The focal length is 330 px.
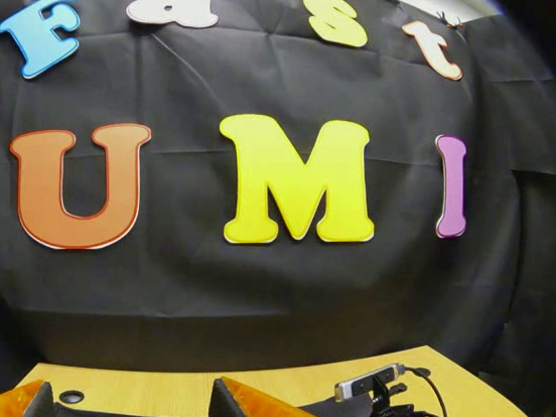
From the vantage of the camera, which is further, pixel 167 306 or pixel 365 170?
pixel 365 170

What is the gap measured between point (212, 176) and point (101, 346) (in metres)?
0.507

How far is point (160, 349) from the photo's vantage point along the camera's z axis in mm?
629

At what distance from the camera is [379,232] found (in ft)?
2.623

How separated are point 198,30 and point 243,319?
30.99 inches

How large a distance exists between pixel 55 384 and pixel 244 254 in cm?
55.3

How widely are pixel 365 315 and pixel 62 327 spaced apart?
0.752 metres

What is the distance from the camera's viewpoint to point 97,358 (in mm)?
592

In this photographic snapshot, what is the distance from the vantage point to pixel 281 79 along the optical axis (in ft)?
2.428

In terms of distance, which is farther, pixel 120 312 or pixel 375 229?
pixel 375 229

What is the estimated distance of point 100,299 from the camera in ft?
1.874

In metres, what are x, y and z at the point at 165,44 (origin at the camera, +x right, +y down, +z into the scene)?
(-0.213, -0.454, 0.657)

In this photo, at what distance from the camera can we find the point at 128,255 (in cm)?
59.8

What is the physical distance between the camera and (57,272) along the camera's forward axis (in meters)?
0.544

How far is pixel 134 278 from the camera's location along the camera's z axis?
60.0 centimetres

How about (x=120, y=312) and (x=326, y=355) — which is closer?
(x=120, y=312)

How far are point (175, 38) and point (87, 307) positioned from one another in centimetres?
74.9

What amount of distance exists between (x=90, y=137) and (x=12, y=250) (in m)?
0.338

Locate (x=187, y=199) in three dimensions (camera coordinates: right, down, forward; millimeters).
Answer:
(-183, -21, 644)

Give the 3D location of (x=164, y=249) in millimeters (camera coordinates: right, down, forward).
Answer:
(-229, 94, 621)

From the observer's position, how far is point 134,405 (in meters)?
0.498
